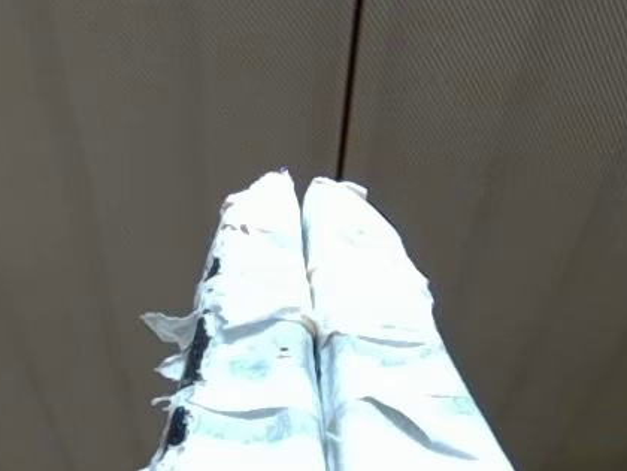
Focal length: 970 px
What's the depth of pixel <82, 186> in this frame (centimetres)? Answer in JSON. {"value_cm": 36.5}
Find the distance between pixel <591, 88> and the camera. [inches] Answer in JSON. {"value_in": 13.5}
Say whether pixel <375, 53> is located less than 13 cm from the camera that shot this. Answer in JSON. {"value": false}
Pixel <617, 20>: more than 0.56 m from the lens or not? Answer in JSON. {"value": false}
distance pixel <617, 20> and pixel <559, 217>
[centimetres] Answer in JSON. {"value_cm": 10.4}
